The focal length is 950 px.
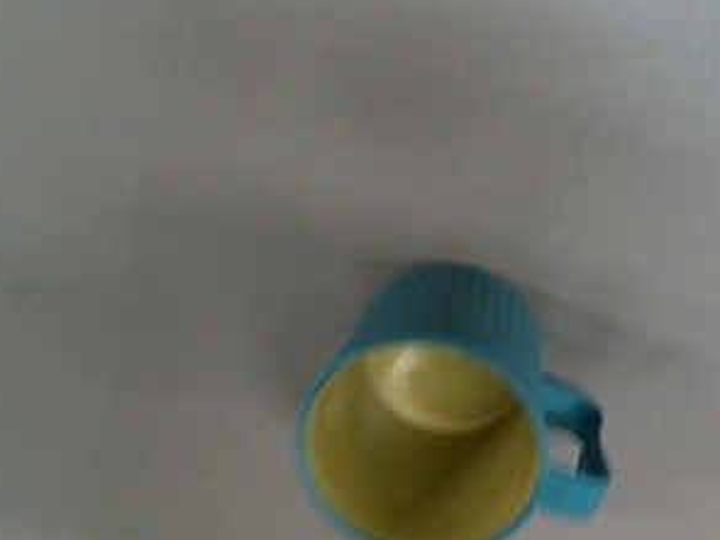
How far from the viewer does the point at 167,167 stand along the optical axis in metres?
0.394

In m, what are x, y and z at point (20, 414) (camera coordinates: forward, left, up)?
(0.440, 0.149, -0.065)

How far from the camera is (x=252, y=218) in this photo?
15.43 inches

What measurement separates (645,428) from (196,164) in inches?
8.34

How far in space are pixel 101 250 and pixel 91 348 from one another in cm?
4.5

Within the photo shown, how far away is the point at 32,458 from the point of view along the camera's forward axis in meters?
0.446

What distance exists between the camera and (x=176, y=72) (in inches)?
15.03

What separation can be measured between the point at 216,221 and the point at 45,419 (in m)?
0.126

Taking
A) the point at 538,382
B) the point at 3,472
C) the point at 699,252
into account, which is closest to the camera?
the point at 538,382

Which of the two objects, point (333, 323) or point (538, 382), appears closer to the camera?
point (538, 382)

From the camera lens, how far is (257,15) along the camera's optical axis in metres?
0.369

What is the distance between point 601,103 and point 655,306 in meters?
0.083

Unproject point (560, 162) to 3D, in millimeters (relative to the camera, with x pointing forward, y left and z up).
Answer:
(359, -77, 41)

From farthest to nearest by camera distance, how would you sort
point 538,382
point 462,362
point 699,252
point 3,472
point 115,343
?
point 3,472 > point 115,343 > point 462,362 > point 699,252 > point 538,382

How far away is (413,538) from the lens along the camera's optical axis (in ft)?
1.102

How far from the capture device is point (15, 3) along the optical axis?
388 mm

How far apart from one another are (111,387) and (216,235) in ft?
0.286

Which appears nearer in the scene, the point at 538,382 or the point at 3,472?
the point at 538,382

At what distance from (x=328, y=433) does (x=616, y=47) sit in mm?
177

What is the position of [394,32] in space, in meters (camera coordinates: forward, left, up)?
(0.360, -0.014, 0.088)

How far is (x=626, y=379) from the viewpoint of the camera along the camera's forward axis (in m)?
0.377

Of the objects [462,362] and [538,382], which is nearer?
[538,382]

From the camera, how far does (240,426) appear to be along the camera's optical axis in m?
0.419
